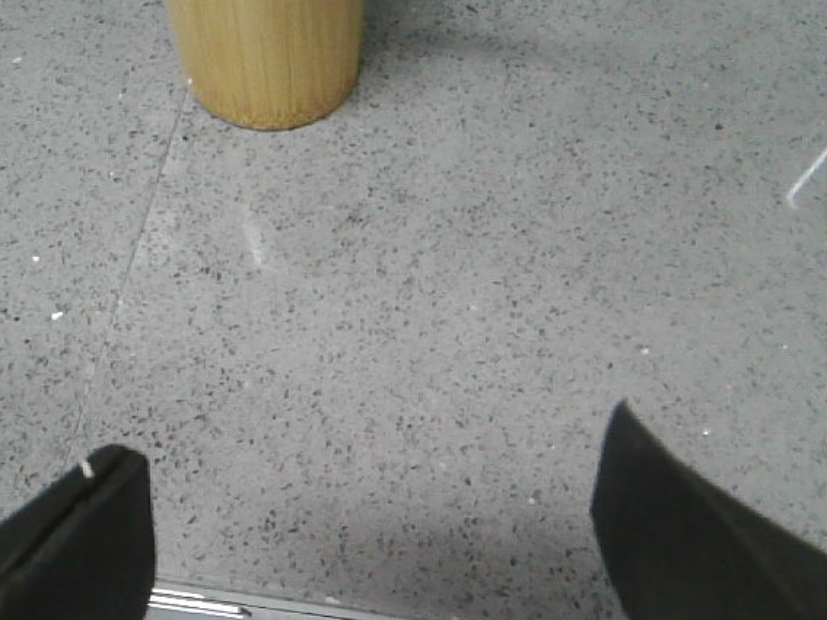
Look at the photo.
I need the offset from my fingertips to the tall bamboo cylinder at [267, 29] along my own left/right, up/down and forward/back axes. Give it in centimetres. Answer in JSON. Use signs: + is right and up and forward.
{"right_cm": -3.7, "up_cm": 6.9, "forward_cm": 18.3}

